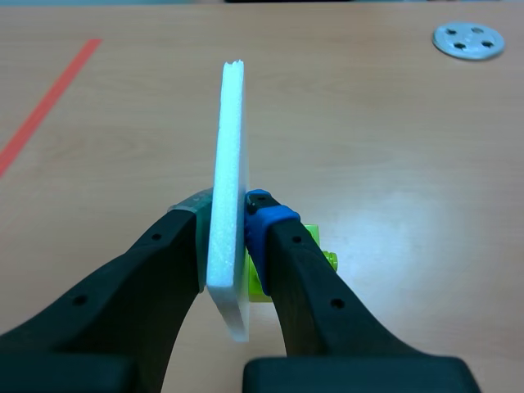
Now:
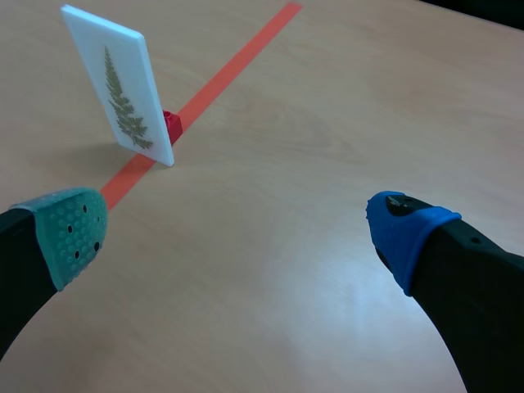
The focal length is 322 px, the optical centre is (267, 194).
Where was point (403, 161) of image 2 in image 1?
[201, 138]
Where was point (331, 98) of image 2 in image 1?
[134, 108]
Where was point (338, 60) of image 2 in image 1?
[138, 74]
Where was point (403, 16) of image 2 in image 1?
[193, 21]
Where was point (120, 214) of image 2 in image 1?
out of view
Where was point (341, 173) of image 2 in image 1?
[147, 167]
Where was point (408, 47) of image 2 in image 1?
[200, 44]
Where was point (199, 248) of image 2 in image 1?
[20, 278]
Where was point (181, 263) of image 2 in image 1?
[3, 298]
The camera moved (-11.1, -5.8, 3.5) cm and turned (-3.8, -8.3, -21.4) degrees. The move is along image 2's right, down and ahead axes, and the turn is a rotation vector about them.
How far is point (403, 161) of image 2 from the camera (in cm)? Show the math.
Same point in image 1: (201, 138)
Lens distortion: small
Without the rotation = (201, 138) rotated by (3.8, 8.3, 21.4) degrees = (276, 105)
Parallax in x = 276 - 403 = -127 px
Pixels from centre = 276 - 267 = 9 px
Depth = (focal length * move right - pixels from centre * move ahead) / parallax = (322 * (-11.1) - 9 * 3.5) / (-127) = (-3574.2 - 31.5) / (-127) = -3605.7 / (-127) = 28.4 cm
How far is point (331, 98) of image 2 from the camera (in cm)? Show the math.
Same point in image 1: (134, 108)
Lens distortion: small
Without the rotation = (134, 108) rotated by (3.8, 8.3, 21.4) degrees = (225, 55)
Parallax in x = 225 - 331 = -106 px
Pixels from centre = 225 - 267 = -42 px
Depth = (focal length * move right - pixels from centre * move ahead) / parallax = (322 * (-11.1) - (-42) * 3.5) / (-106) = (-3574.2 - (-147)) / (-106) = -3427.2 / (-106) = 32.3 cm
